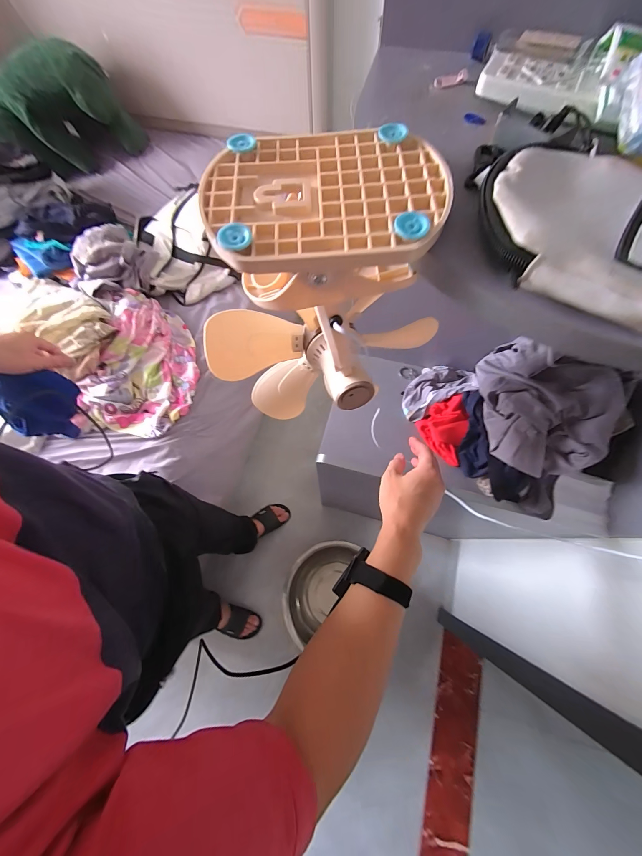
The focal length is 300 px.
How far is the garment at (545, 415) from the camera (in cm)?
49.1
